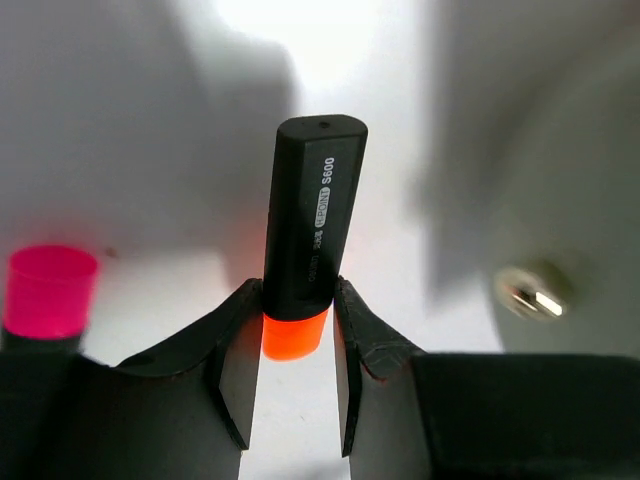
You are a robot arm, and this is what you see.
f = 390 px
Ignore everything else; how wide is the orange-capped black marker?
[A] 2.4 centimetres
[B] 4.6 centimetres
A
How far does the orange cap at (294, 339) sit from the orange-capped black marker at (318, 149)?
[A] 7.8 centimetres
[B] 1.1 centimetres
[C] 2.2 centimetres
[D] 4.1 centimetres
A
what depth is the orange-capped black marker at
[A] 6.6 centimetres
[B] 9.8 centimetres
B
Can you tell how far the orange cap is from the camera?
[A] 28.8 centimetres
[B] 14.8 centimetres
B
